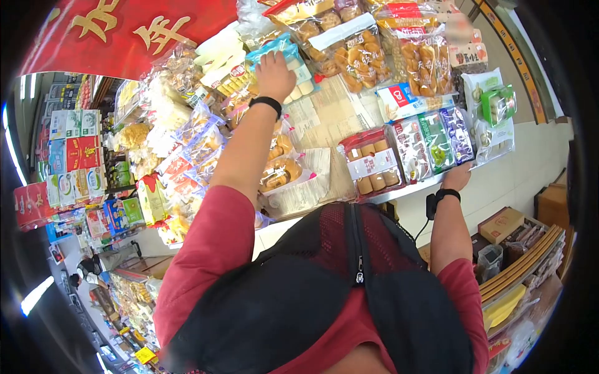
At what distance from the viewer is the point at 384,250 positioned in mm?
234

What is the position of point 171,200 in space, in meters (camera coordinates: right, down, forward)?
(-0.478, 0.070, 0.679)

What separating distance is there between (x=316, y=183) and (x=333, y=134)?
16.1 centimetres

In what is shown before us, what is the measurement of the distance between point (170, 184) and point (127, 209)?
4.502 feet

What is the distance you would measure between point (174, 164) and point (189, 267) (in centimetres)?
58.3

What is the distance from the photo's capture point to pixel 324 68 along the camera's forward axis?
1.565ft

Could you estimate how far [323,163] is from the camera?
0.575 metres

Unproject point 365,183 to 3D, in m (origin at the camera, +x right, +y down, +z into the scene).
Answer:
(0.203, -0.002, 0.479)

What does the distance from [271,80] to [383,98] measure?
11.92 inches

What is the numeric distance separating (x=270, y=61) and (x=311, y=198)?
0.422 m

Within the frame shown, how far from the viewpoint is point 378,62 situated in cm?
39.5

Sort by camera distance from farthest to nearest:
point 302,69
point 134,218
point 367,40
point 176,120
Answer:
point 134,218 → point 176,120 → point 302,69 → point 367,40

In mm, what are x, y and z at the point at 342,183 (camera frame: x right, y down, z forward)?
(163, 0, 570)

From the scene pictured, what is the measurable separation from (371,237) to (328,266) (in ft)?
0.285

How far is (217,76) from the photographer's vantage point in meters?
0.503

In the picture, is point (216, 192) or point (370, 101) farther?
point (370, 101)

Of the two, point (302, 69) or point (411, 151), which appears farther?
point (302, 69)

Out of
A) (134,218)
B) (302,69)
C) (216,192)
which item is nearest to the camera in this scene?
(216,192)

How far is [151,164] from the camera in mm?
670

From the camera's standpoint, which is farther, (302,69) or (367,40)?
(302,69)

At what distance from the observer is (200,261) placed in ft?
0.602

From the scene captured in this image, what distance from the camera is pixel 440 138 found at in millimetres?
389

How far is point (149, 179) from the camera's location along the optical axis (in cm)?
67.1
